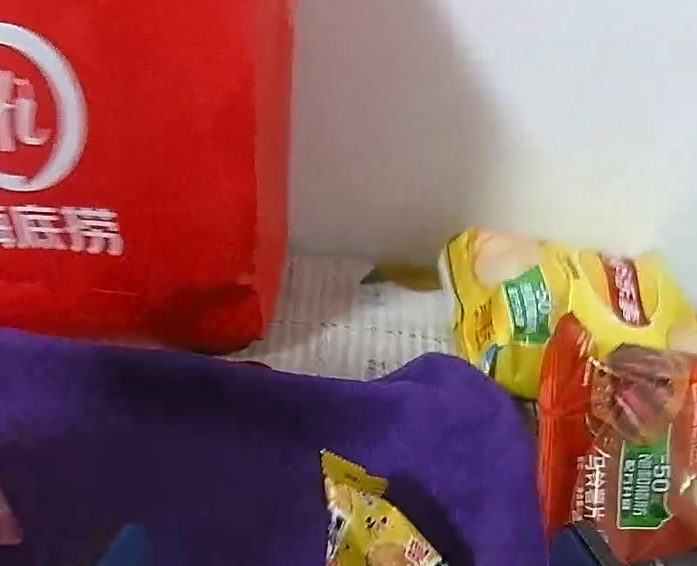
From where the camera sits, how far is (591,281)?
0.978ft

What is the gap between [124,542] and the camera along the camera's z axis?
9.1cm

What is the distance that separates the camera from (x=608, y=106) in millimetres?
318

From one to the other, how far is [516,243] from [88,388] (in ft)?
0.820

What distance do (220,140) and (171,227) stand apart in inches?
1.95

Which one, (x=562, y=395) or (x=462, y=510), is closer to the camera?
(x=462, y=510)

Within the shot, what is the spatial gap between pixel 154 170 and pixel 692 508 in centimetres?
28.7

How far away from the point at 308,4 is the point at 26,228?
0.627 ft

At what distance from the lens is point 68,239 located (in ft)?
0.795

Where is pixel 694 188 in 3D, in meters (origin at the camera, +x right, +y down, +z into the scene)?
(0.253, -0.080, 0.350)

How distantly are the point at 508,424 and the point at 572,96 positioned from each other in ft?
0.696

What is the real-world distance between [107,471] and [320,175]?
0.726ft

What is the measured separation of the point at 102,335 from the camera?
0.283 metres

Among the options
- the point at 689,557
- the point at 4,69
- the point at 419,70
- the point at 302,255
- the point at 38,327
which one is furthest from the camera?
the point at 302,255

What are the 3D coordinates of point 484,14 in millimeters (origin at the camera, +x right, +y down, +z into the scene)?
(76, -157, 288)

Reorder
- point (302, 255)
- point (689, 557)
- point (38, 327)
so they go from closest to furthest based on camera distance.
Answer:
point (689, 557) → point (38, 327) → point (302, 255)

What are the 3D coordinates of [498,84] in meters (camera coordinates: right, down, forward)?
(0.090, -0.123, 0.315)

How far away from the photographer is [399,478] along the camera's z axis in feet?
0.786

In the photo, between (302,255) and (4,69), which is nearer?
(4,69)

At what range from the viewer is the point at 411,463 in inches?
9.50

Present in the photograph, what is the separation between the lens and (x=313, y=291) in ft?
1.168

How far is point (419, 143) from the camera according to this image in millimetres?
343
